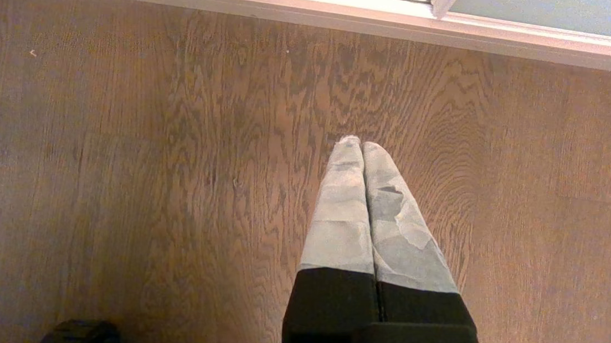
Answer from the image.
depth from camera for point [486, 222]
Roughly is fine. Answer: 565 millimetres
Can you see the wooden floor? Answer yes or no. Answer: yes
